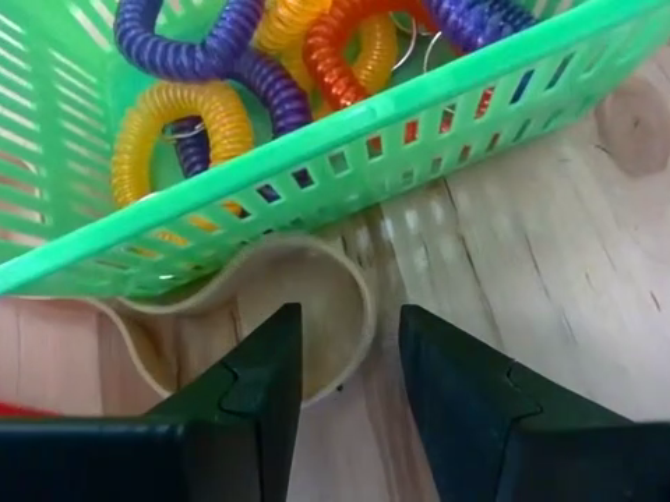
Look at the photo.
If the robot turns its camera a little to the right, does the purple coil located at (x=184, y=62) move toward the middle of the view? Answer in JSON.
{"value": "no"}
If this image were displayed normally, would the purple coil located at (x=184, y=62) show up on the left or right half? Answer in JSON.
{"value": "left"}
